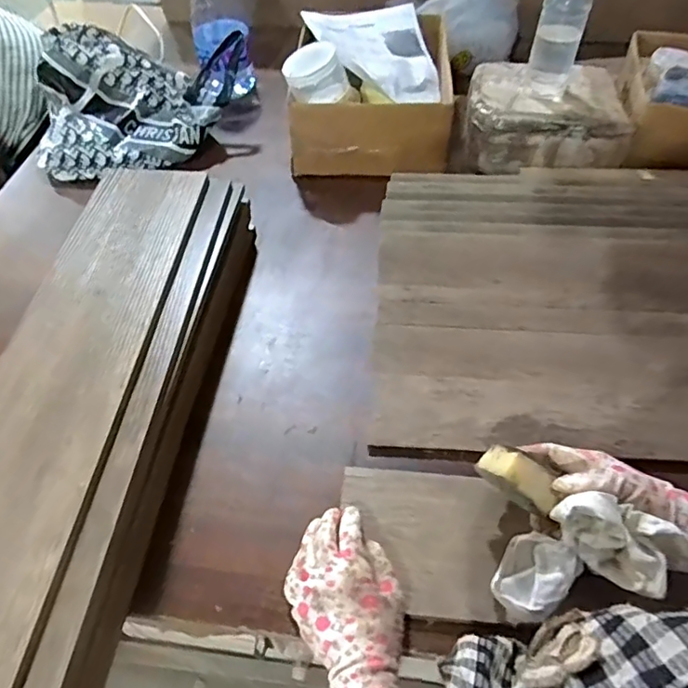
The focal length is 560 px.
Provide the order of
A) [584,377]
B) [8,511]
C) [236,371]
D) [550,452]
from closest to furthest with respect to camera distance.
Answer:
[8,511]
[550,452]
[584,377]
[236,371]

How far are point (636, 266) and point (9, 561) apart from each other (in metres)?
0.692

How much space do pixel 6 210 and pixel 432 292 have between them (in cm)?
65.2

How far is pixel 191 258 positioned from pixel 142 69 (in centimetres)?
45.7

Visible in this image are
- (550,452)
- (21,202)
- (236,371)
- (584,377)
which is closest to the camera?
(550,452)

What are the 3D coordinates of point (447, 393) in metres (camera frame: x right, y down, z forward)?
(0.113, 0.054, 0.611)

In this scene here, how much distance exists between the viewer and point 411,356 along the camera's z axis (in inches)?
24.52

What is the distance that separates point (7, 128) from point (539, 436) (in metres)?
1.276

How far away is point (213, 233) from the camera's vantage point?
0.695 metres

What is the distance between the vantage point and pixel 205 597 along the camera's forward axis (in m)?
0.515

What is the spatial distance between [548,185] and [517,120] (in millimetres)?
133

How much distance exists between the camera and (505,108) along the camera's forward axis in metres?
0.817

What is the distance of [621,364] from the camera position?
2.010 ft

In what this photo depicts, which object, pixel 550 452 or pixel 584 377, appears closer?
pixel 550 452

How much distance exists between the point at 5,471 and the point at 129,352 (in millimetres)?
149

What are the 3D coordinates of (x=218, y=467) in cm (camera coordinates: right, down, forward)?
(-13.6, 13.3, 60.5)

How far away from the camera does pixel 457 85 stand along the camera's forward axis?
1.017 m

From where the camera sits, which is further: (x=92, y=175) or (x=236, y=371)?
(x=92, y=175)

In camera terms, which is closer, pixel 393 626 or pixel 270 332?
pixel 393 626

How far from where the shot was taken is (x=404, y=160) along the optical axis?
0.847 metres

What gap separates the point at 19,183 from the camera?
0.887 meters

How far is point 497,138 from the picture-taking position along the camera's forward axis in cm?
83.2

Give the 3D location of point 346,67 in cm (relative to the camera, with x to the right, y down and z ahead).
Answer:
(0.3, -41.5, 84.3)
